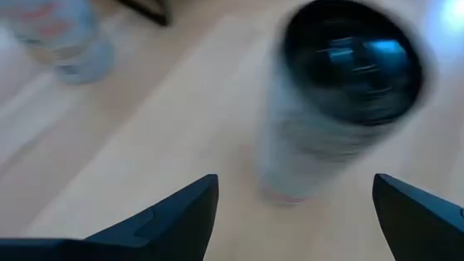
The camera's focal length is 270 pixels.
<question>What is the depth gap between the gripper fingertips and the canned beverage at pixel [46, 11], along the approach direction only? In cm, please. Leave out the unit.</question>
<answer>10.1</answer>
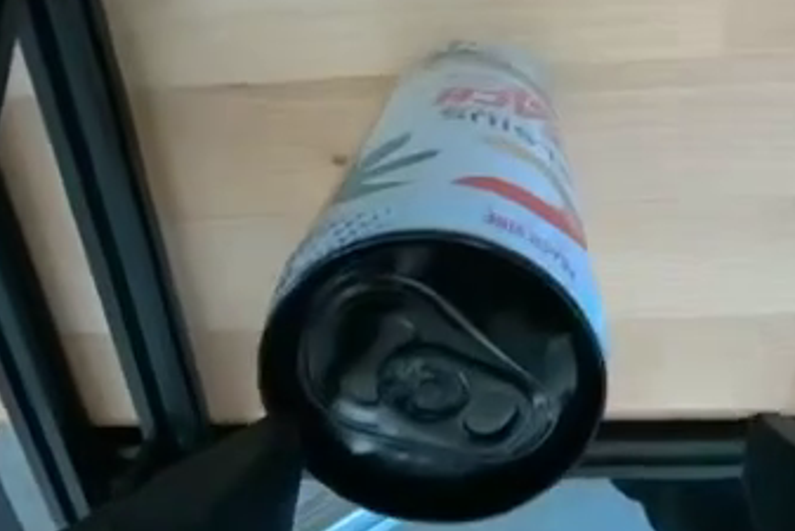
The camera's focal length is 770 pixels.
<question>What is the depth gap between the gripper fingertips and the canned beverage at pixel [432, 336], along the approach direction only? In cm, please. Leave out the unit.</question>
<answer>1.4</answer>
